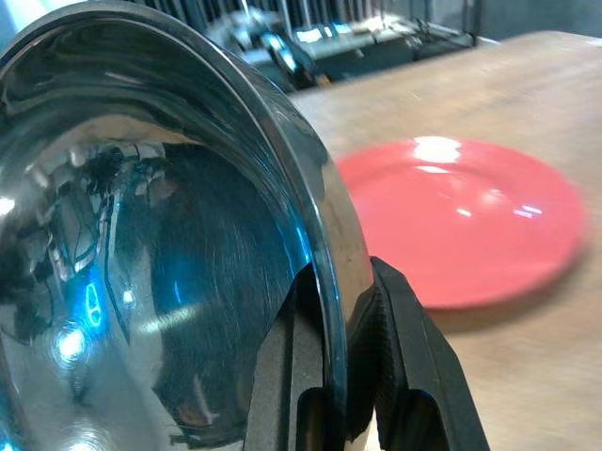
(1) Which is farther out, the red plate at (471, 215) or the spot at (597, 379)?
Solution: the red plate at (471, 215)
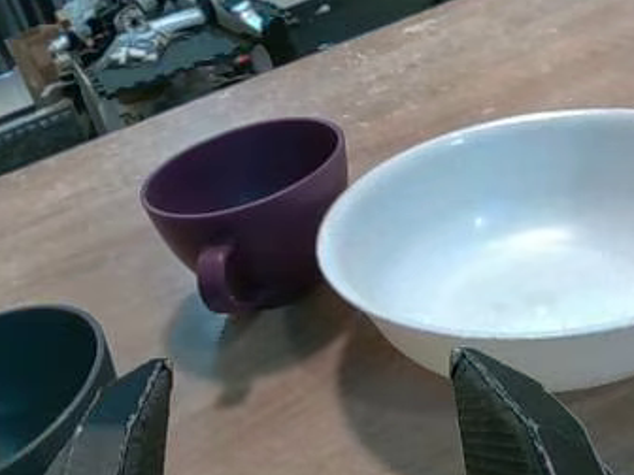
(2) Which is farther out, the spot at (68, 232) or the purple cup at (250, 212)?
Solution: the spot at (68, 232)
